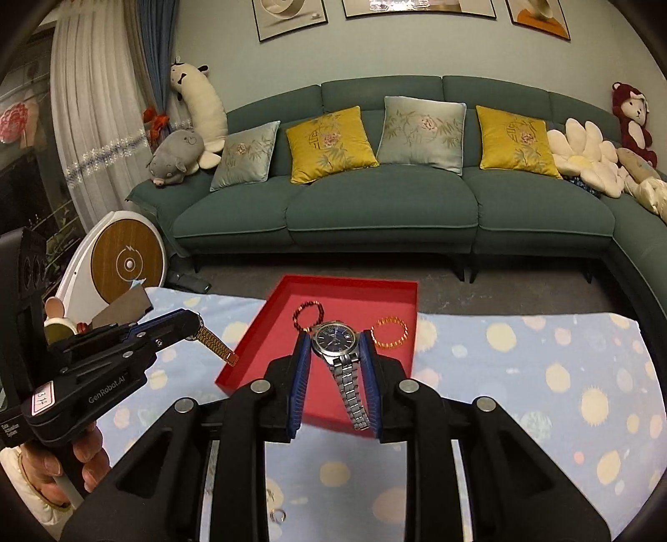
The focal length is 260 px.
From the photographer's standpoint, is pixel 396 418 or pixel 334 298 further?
pixel 334 298

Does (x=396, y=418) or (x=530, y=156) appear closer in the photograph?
(x=396, y=418)

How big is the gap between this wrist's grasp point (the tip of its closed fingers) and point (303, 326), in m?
0.302

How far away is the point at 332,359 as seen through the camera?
4.43 inches

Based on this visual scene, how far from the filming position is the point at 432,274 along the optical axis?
1.061 m

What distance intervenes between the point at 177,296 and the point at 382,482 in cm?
58.4

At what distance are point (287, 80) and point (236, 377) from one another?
170.1cm

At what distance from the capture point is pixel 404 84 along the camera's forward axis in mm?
1103

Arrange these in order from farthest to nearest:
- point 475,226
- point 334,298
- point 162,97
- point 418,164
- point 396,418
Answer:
point 162,97, point 418,164, point 475,226, point 334,298, point 396,418

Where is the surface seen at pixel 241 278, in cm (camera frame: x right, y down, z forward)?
(-48.1, 4.4, 128.6)

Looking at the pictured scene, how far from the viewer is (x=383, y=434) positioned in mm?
62

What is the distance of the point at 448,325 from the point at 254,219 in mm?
860

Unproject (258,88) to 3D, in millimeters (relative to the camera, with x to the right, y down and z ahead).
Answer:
(-516, -1241, 1377)

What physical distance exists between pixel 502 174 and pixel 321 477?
115.1cm

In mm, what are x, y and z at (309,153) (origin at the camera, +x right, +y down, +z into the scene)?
(-120, -567, 1155)

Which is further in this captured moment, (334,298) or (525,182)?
(525,182)

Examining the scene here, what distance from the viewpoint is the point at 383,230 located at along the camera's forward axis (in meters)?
0.855

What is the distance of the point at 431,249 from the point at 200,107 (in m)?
1.789

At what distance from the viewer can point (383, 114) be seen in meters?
1.177

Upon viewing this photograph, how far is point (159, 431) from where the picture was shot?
0.160 ft

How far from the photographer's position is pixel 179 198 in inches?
47.16

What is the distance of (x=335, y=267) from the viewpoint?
1.228 meters

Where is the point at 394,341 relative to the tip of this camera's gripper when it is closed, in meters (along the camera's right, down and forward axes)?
(0.089, 0.069, 0.234)

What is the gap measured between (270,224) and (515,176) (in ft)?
3.405

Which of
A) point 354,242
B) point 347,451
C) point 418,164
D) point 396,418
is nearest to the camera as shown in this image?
point 396,418

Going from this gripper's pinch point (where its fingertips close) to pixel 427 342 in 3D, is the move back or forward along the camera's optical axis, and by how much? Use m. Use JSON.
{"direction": "forward", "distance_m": 0.221}

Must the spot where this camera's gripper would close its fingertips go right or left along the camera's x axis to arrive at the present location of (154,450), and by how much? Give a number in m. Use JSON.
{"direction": "left", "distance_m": 0.049}
